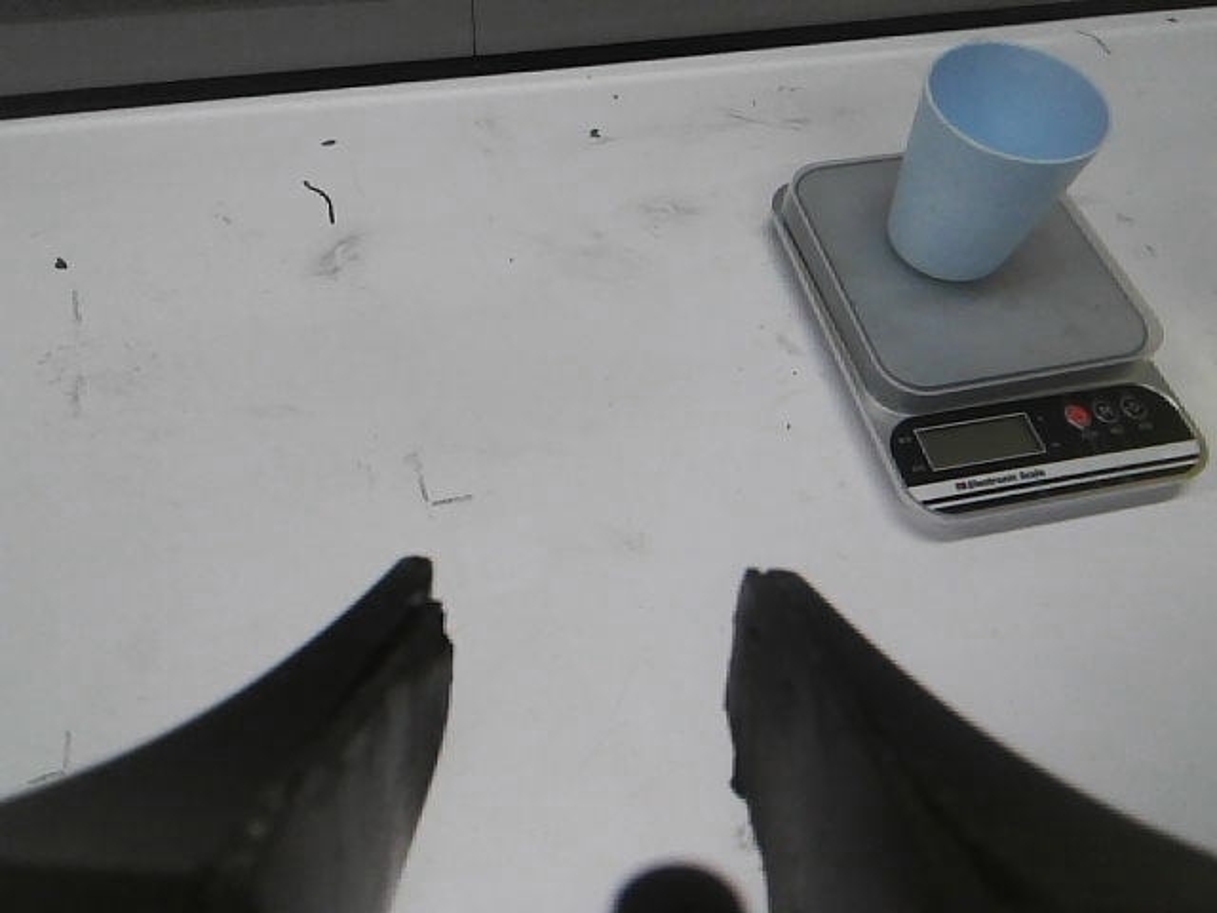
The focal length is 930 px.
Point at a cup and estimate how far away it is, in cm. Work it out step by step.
Location: (1008, 124)
Opposite edges: (913, 127), (1056, 198)
Apparent span = sqrt((1056 - 913)^2 + (198 - 127)^2) = 160 px
Physical span: about 6.4 cm
Depth = focal length * physical span / apparent span = 930 * 6.4 / 160 = 37.2 cm
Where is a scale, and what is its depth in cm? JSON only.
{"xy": [1016, 407], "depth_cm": 41.6}
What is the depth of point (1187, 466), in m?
0.407
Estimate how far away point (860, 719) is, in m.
0.085
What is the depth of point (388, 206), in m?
0.488
